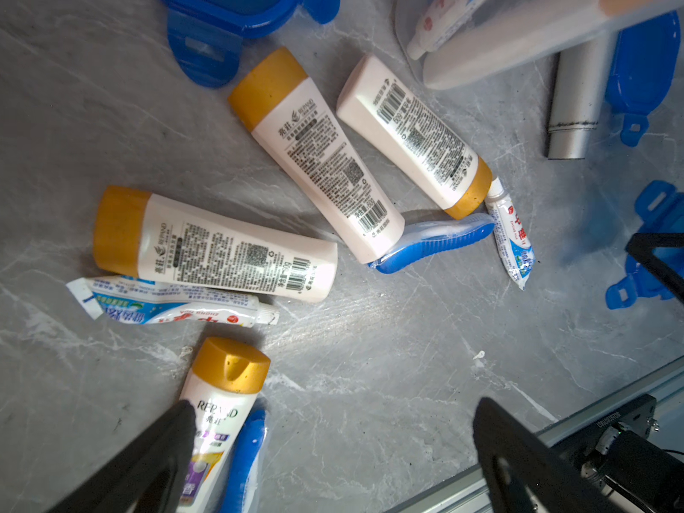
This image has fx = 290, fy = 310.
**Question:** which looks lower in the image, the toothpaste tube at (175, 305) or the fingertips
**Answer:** The fingertips

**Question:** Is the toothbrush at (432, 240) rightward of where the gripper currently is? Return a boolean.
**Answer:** True

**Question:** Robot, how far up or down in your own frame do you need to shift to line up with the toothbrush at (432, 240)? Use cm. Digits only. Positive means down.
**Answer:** -0.3

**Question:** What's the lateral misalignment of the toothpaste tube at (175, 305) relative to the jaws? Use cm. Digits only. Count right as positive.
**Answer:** -8.4

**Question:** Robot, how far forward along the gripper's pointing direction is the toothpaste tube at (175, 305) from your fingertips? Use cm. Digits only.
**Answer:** 6.1

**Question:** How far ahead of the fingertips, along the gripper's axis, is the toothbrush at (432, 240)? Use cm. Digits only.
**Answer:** 12.3

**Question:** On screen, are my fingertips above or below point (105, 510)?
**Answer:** Above

